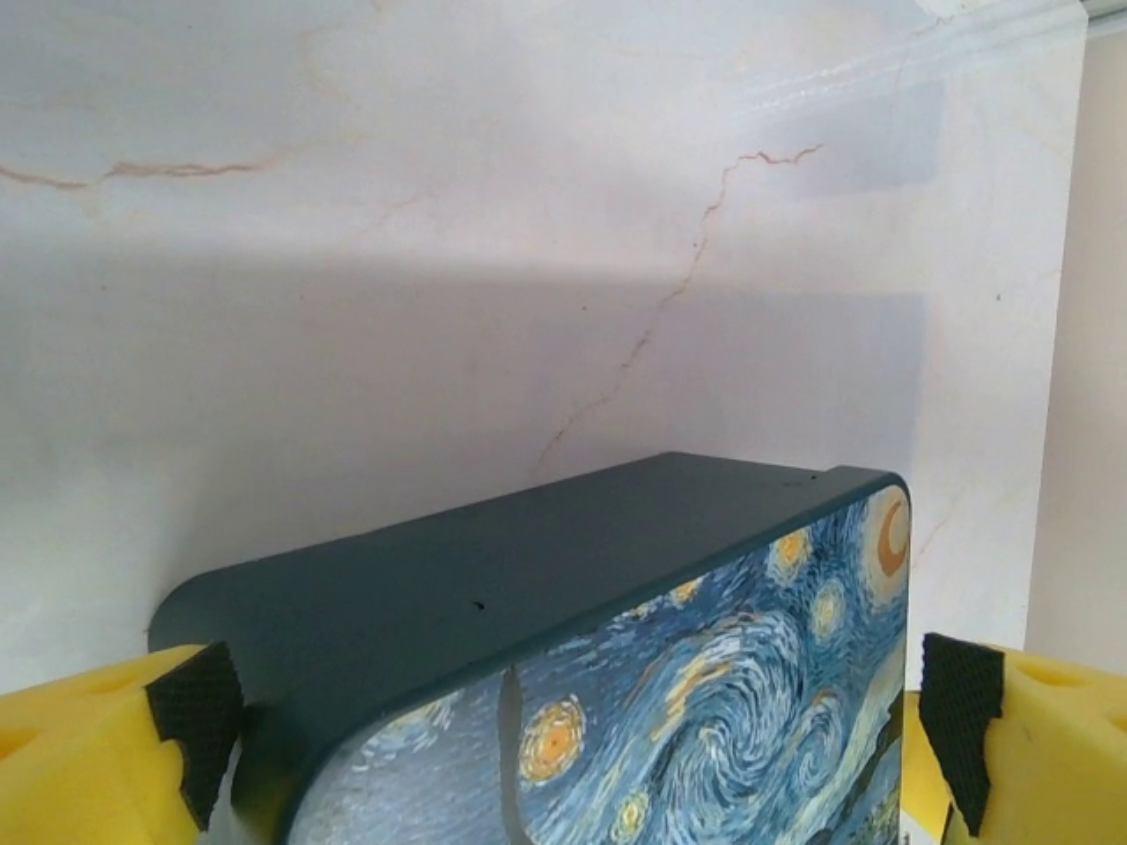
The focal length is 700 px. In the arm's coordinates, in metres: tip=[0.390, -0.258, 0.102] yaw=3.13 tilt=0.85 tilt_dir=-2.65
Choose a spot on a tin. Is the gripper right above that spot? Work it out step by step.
Tin: pixel (529, 599)
Spot straight below the gripper: (542, 665)
Error right in the image: about 0.007 m
Error up in the image: about 0.006 m
Image right, in the arm's axes = (cos(yaw), sin(yaw)) = (cos(3.13), sin(3.13)) = (-1.000, 0.012)
Image up, in the arm's axes = (-sin(yaw), cos(yaw)) = (-0.012, -1.000)
Move = error right * image right + error up * image up = 0.007 * (-1.000, 0.012) + 0.006 * (-0.012, -1.000) = (-0.007, -0.006) m
Target = tip + move = (0.390, -0.258) + (-0.007, -0.006) = (0.383, -0.264) m
Distance to move = sqrt((-0.007)^2 + (-0.006)^2) = 0.009 m
Lined up (within 0.02 m)? 0.009 < 0.02, so yes
